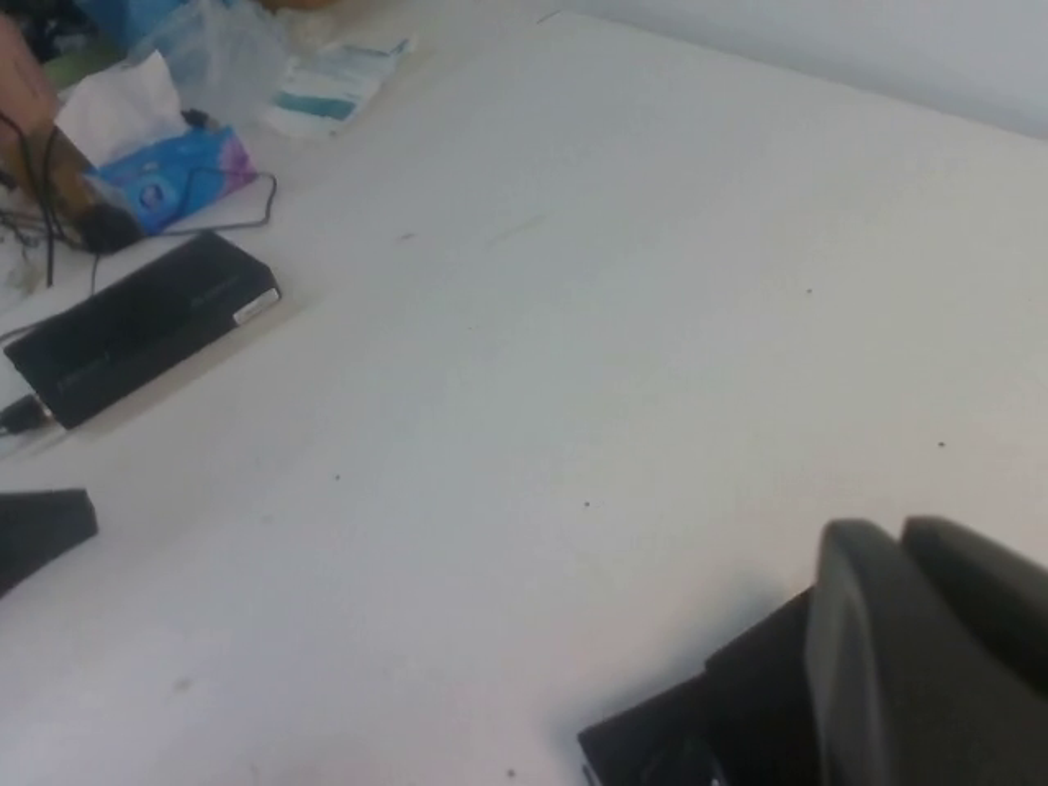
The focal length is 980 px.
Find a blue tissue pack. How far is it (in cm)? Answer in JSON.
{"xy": [166, 172], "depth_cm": 91.2}
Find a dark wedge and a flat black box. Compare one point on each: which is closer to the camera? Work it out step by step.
Dark wedge: at (41, 531), depth ≈ 47.6 cm
Flat black box: at (144, 325), depth ≈ 75.0 cm
Compare the depths: 47.6 < 75.0
Closer: dark wedge
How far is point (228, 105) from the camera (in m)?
1.09
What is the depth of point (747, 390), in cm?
58.5
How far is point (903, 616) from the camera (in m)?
0.09
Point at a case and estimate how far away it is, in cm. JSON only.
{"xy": [704, 727], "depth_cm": 41.7}
